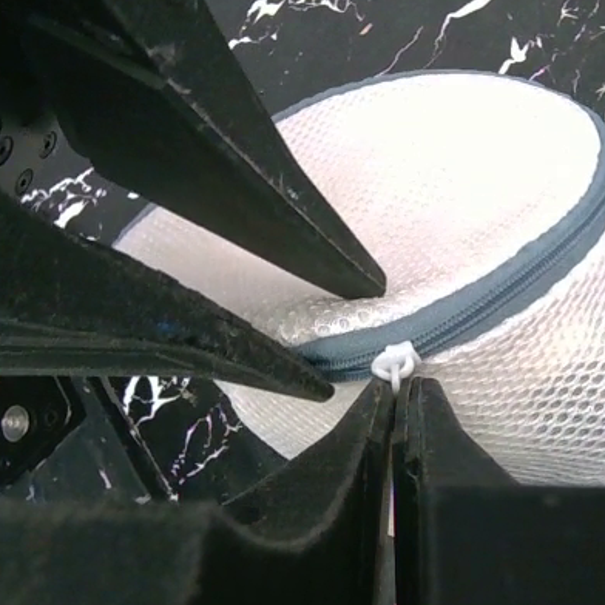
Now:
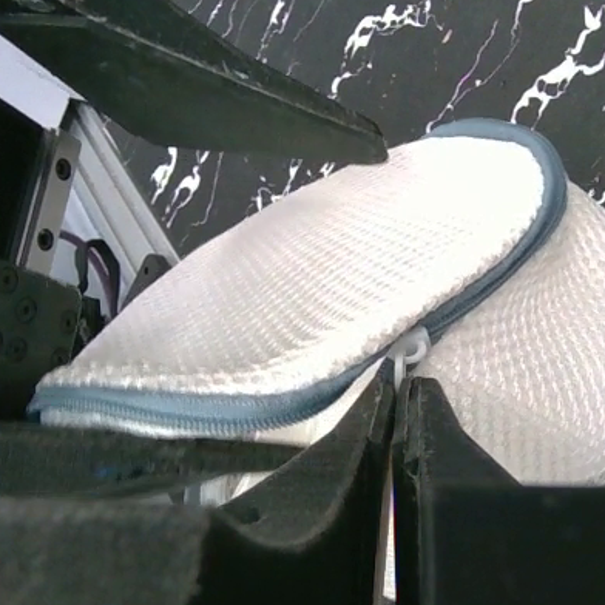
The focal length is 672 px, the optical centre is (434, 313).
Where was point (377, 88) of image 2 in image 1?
[279, 62]
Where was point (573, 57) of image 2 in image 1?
hidden
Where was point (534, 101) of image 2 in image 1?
hidden
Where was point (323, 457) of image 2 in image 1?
on the gripper
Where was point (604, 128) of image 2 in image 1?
hidden
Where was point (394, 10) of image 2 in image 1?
out of view
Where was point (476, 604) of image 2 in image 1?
on the gripper
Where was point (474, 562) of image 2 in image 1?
on the gripper
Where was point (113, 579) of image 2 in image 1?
on the gripper
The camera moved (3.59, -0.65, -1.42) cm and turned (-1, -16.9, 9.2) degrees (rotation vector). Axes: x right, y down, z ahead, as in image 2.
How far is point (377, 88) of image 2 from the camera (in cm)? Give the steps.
Same point in image 1: (279, 62)
Lens distortion: small
Without the rotation = (279, 62) rotated by (1, 16.9, -9.2) degrees = (441, 68)
Parallax in x = 441 - 377 = 64 px
Pixels from centre = 441 - 434 = 7 px
Depth = (focal length · move right - pixels from centre · move ahead) / parallax = (672 · 3.59 - 7 · (-1.42)) / 64 = (2412.48 - (-9.94)) / 64 = 2422.42 / 64 = 37.9 cm
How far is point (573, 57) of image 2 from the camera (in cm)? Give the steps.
Same point in image 1: hidden, so can't triangulate
Estimated depth ≈ 30.9 cm
